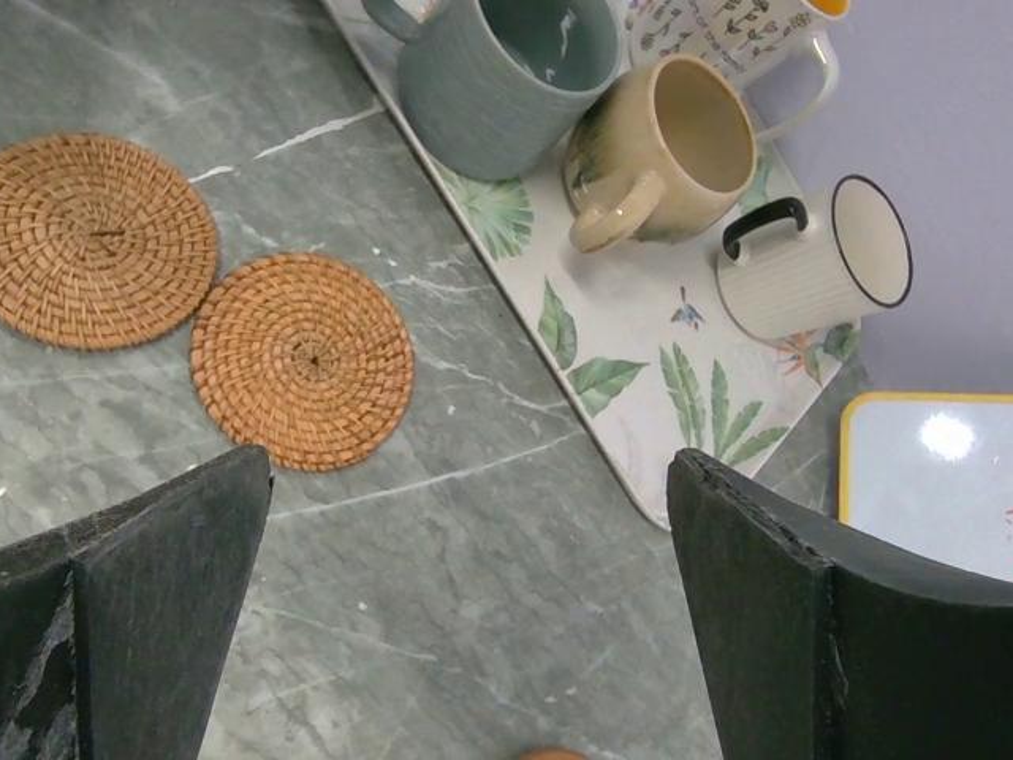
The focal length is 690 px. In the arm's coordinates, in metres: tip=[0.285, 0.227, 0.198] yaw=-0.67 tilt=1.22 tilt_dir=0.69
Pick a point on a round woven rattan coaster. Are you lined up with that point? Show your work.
Round woven rattan coaster: pixel (301, 344)
Spot straight below the gripper: (272, 523)
Offset right in the image ~ 0.004 m
Offset up in the image ~ 0.084 m
Image right, in the arm's axes = (cos(yaw), sin(yaw)) = (cos(-0.67), sin(-0.67)) = (0.784, -0.621)
Image up, in the arm's axes = (-sin(yaw), cos(yaw)) = (0.621, 0.784)
Move = offset right * image right + offset up * image up = 0.004 * (0.784, -0.621) + 0.084 * (0.621, 0.784) = (0.055, 0.063) m
Target = tip + move = (0.285, 0.227) + (0.055, 0.063) = (0.340, 0.290) m
Distance to move = sqrt(0.055**2 + 0.063**2) = 0.084 m
Lined up (within 0.02 m)? 0.084 >= 0.02, so no
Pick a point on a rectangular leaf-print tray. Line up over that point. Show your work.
Rectangular leaf-print tray: pixel (675, 383)
Spot straight below the gripper: (272, 523)
Offset right in the image ~ 0.248 m
Offset up in the image ~ 0.101 m
Image right, in the arm's axes = (cos(yaw), sin(yaw)) = (cos(-0.67), sin(-0.67)) = (0.784, -0.621)
Image up, in the arm's axes = (-sin(yaw), cos(yaw)) = (0.621, 0.784)
Move = offset right * image right + offset up * image up = 0.248 * (0.784, -0.621) + 0.101 * (0.621, 0.784) = (0.257, -0.075) m
Target = tip + move = (0.285, 0.227) + (0.257, -0.075) = (0.542, 0.152) m
Distance to move = sqrt(0.257**2 + (-0.075)**2) = 0.268 m
Lined up already (within 0.02 m)? 0.268 >= 0.02, so no
